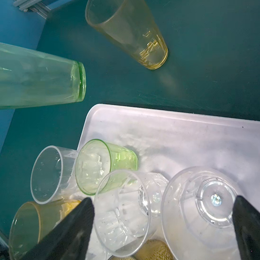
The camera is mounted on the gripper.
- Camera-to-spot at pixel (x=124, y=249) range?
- 189 mm.
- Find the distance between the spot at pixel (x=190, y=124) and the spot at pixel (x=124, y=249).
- 177 mm.
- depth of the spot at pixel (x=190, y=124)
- 247 mm.
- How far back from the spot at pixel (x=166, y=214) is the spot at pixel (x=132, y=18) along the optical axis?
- 44 mm.
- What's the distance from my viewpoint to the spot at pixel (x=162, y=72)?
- 301 mm.
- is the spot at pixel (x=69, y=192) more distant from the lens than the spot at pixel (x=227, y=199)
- Yes.
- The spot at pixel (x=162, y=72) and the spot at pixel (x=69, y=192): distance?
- 258 mm.
